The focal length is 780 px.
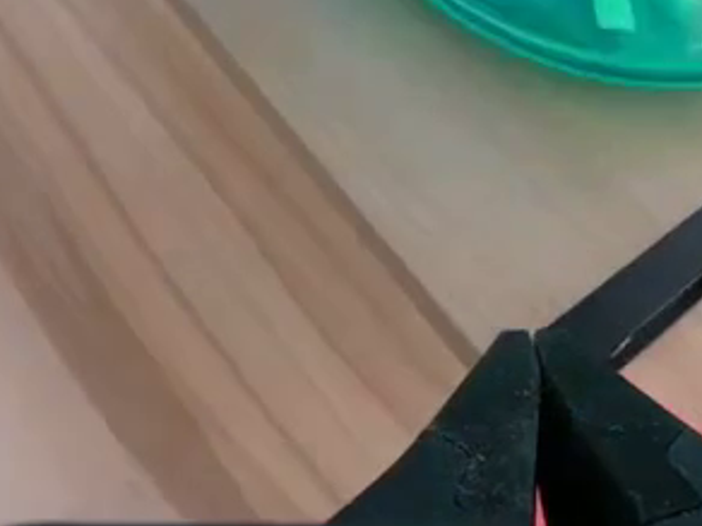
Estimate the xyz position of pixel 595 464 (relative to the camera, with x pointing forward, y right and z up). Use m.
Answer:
(0.070, 0.023, -0.019)

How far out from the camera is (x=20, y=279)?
0.34 metres

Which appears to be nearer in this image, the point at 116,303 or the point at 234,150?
the point at 116,303

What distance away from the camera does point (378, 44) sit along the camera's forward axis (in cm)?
23.1

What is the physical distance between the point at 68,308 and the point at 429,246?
19.4cm

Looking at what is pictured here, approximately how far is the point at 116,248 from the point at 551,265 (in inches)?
8.47

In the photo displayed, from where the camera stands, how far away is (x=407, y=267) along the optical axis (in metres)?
0.20

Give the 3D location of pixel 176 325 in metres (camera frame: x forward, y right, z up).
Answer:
(0.340, -0.071, -0.026)

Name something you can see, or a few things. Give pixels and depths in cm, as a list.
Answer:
- green plate [664,18]: 22.3 cm

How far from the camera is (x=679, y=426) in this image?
0.237ft

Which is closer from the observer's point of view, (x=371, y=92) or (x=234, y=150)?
(x=371, y=92)

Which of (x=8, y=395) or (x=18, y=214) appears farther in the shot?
(x=18, y=214)

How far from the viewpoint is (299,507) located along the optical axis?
308mm

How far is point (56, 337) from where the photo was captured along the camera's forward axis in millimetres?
331

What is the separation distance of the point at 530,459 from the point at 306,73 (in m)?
0.17

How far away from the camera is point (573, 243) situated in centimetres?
20.5

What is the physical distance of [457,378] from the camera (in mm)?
342

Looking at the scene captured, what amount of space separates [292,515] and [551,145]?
0.18 metres
